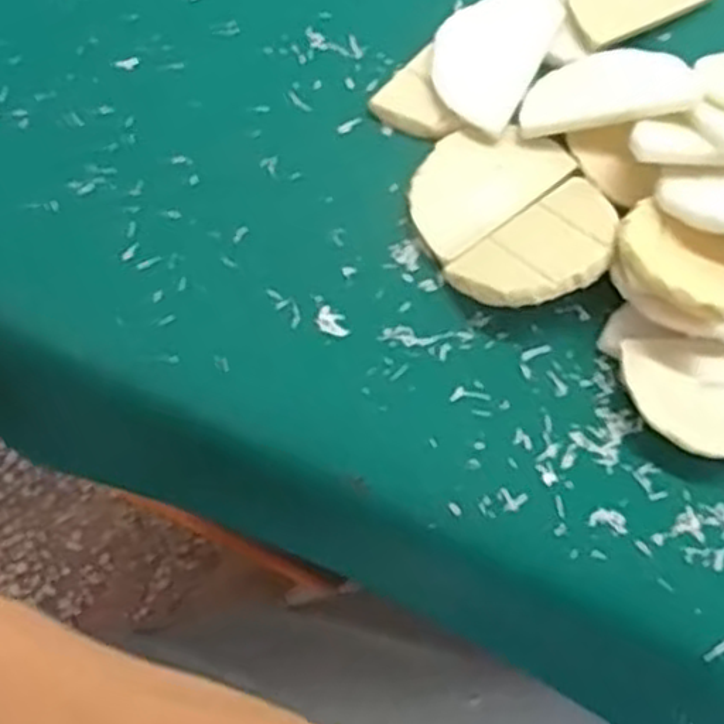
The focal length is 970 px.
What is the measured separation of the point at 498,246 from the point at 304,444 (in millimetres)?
105

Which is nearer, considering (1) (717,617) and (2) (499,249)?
(1) (717,617)

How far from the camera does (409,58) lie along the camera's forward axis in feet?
1.34

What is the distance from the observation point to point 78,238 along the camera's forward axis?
0.38m

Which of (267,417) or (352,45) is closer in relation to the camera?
(267,417)

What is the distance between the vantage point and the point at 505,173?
0.38 m

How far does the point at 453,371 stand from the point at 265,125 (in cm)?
13.0

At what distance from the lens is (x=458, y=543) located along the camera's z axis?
1.108 feet

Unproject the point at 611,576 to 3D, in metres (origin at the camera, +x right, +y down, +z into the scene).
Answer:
(0.085, 0.073, 0.329)

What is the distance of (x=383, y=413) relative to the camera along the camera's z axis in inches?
13.80

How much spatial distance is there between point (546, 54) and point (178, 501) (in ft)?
0.77

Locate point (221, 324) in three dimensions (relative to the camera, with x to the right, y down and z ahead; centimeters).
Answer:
(-5.2, -1.4, 36.4)

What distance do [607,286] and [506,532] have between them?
0.10m

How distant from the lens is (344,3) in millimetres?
420

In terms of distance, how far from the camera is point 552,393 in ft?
1.16

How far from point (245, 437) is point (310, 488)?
0.03 meters

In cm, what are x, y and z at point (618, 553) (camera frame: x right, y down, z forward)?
(8.7, 6.5, 33.0)

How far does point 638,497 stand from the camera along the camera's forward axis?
0.34 metres

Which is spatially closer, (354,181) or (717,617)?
(717,617)

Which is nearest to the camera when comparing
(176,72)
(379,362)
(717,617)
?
(717,617)

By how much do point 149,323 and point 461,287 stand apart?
0.12 metres

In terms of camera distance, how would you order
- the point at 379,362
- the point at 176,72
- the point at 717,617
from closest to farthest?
the point at 717,617
the point at 379,362
the point at 176,72

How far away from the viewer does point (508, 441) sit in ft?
1.13
